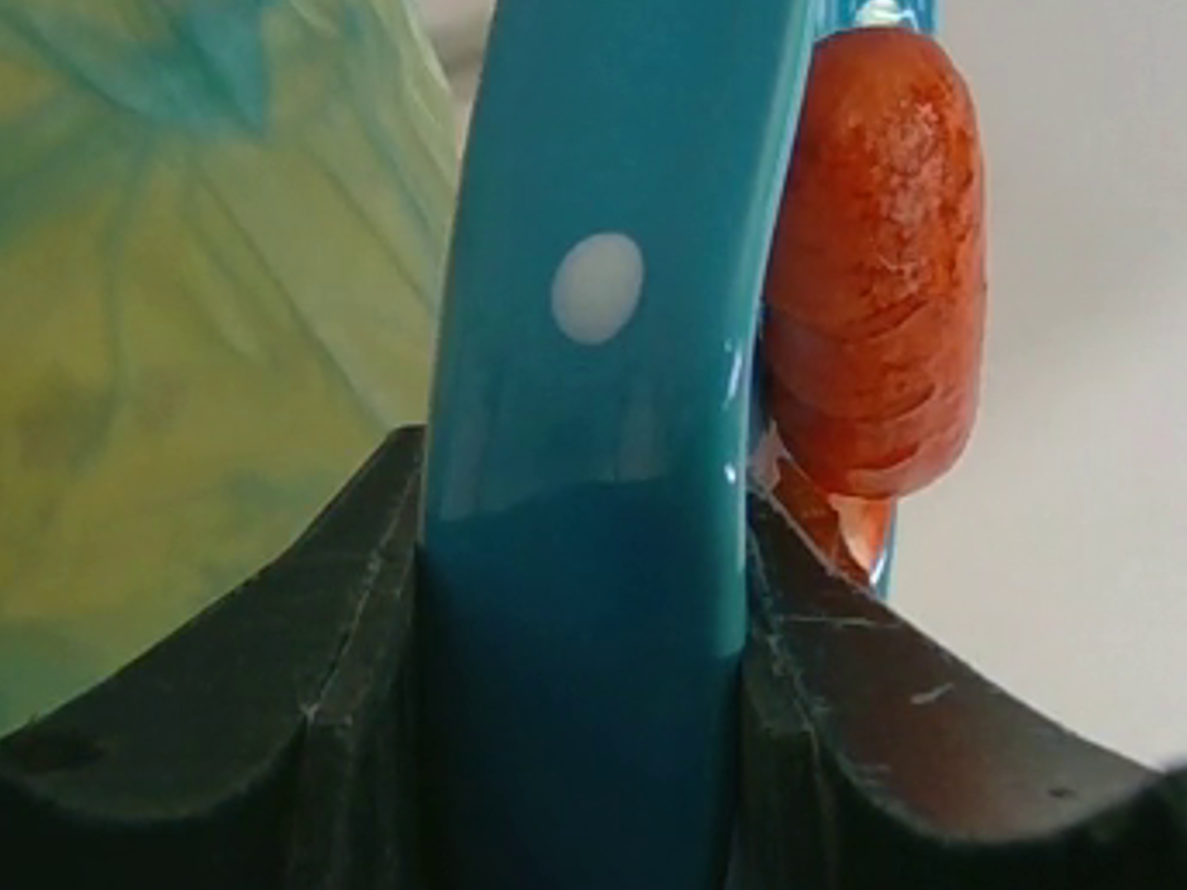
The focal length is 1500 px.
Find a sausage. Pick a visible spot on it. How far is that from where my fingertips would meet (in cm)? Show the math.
Where the fingertips would meet: pixel (562, 477), depth: about 14.9 cm
Sausage: pixel (878, 232), depth: about 14.5 cm
Ahead = object depth - fingertip depth = 14.5 - 14.9 = -0.4 cm
Right of the fingertips: about 3.1 cm
Down from the fingertips: about -2.4 cm
Straight-line distance = sqrt(ahead^2 + right^2 + down^2) = sqrt((-0.4)^2 + 3.1^2 + (-2.4)^2) = 3.9 cm
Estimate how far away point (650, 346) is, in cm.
10.0
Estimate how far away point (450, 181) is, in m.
0.38
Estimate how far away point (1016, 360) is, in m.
0.67
